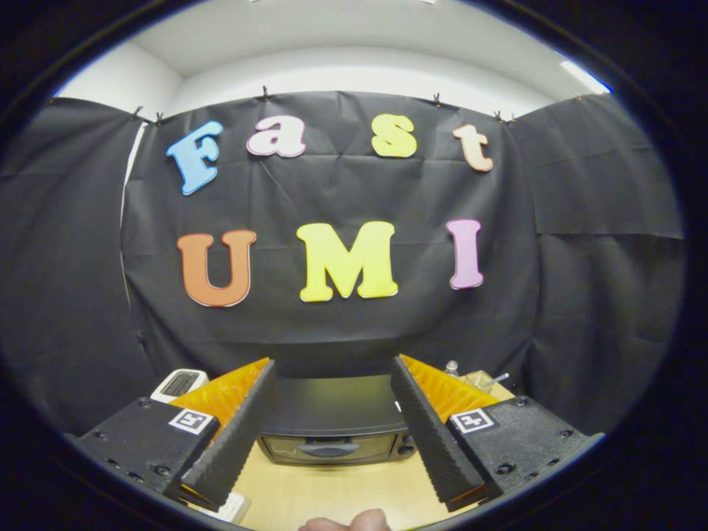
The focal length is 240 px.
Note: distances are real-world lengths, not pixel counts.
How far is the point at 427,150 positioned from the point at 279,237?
0.764 m

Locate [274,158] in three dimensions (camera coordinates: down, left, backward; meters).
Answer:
(-0.479, 0.296, -0.811)

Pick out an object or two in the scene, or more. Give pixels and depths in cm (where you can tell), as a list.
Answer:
- wooden table (330, 494)
- dark toaster oven (333, 428): 34.0 cm
- white card (230, 507)

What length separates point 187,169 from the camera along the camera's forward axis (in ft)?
2.456

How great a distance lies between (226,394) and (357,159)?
37.40 inches

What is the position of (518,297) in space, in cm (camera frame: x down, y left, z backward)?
(15.8, -76.3, -92.3)

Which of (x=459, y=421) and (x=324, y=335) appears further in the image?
(x=324, y=335)

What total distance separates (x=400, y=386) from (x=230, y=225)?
848 millimetres

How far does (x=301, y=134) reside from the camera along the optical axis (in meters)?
0.822

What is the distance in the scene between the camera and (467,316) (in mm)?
888

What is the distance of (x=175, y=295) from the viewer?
706 millimetres

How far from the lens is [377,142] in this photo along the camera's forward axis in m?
0.880

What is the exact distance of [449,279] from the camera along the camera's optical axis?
0.874 meters

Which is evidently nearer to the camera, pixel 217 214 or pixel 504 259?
pixel 217 214

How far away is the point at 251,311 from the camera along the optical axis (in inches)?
30.06

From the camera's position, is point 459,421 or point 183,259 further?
point 183,259

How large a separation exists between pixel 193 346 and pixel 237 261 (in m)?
0.410

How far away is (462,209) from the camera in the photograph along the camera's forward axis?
923 millimetres
